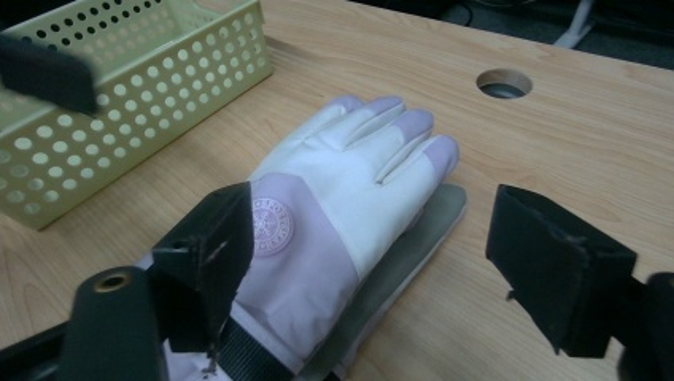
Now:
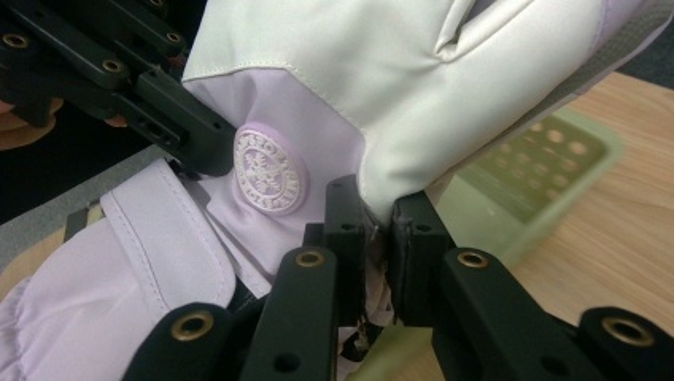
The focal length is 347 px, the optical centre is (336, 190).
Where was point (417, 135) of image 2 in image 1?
out of view
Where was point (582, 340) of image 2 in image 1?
on the gripper
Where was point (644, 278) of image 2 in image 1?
[309, 88]
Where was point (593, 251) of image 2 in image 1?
[286, 82]
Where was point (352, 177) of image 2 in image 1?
out of view
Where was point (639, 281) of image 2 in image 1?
[306, 90]
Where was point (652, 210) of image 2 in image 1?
[326, 59]
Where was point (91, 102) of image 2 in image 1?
moved
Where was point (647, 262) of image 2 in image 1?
[313, 81]
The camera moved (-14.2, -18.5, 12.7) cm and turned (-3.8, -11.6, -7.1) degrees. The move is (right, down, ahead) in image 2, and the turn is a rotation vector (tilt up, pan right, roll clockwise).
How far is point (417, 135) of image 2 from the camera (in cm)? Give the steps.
In image 1: out of view, so can't triangulate
Depth by eye: about 8.5 cm
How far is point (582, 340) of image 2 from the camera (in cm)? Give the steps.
In image 1: it moves with the camera, so can't triangulate
Depth by eye: about 5.4 cm
